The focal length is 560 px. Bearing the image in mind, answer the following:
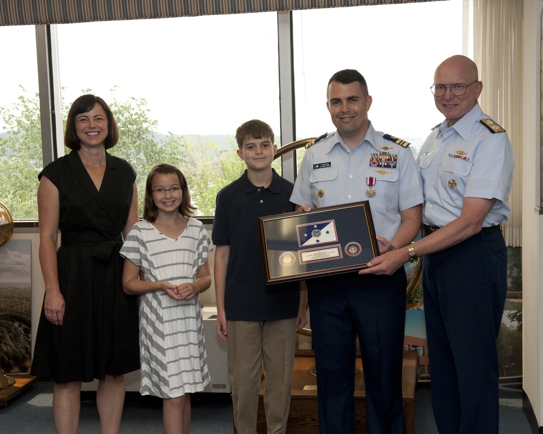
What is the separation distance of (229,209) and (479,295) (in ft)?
3.36

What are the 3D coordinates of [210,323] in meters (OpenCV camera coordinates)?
(-0.34, 0.59, 3.10)

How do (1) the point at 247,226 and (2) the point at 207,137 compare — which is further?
(2) the point at 207,137

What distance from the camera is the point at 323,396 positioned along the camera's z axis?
7.08ft

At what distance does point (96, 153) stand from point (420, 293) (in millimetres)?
2083

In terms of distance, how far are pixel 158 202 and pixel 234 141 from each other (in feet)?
4.65

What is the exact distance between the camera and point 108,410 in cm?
239

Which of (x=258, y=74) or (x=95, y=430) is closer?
(x=95, y=430)

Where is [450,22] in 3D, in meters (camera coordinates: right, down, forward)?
(1.09, -1.18, 3.36)

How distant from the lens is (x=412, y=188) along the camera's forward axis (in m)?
2.09

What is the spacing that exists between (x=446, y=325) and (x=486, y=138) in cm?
71

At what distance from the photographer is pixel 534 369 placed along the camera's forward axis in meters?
2.76

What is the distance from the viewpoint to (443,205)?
2.08m

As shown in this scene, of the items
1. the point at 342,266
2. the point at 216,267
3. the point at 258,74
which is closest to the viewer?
the point at 342,266

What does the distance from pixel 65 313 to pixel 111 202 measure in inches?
19.2

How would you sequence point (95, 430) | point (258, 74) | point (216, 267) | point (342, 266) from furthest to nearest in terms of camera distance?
point (258, 74) → point (95, 430) → point (216, 267) → point (342, 266)

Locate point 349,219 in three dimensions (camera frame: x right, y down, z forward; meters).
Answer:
(0.28, 0.01, 2.02)

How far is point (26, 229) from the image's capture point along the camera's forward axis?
3.68m

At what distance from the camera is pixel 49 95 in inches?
145

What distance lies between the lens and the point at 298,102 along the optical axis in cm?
355

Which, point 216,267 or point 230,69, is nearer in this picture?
point 216,267

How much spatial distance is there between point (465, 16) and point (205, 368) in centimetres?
246

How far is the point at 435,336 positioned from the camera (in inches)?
86.2
